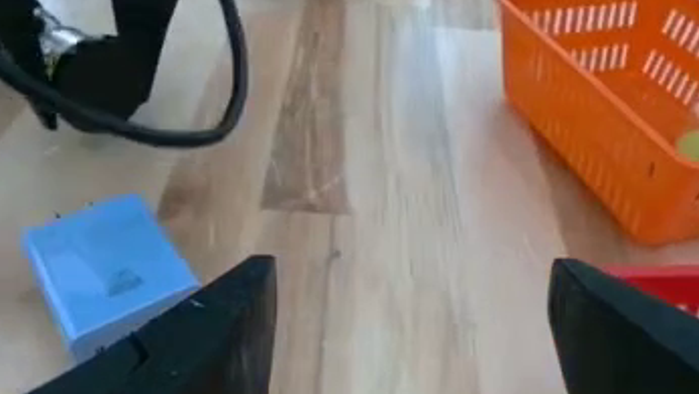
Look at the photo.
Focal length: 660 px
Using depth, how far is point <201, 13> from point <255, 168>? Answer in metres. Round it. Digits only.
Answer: 0.17
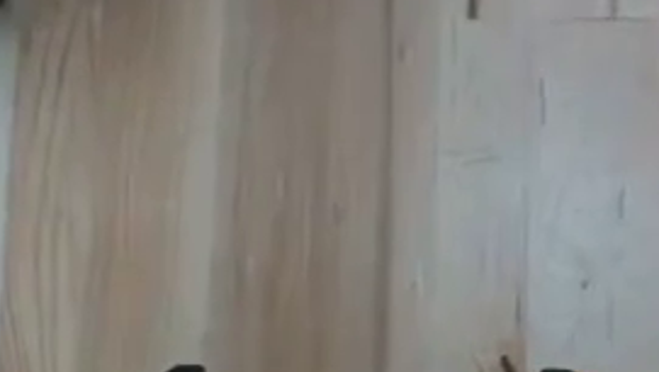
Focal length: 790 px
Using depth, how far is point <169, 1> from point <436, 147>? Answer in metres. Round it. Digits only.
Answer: 0.06
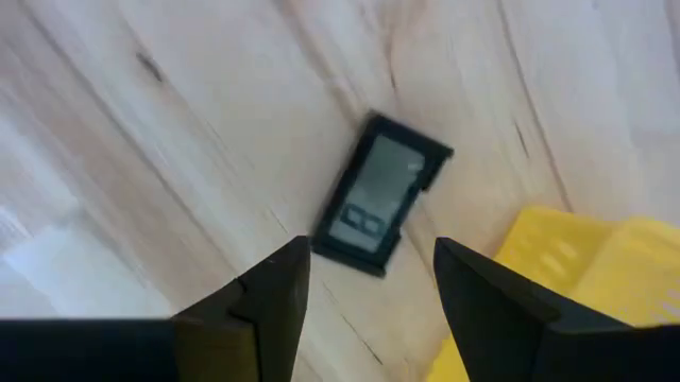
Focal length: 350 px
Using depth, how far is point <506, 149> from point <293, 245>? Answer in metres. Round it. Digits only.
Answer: 0.11
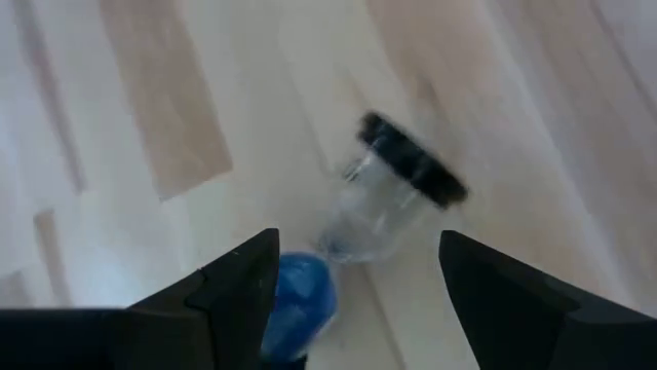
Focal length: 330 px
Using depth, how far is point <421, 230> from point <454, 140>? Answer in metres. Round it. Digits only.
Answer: 0.04
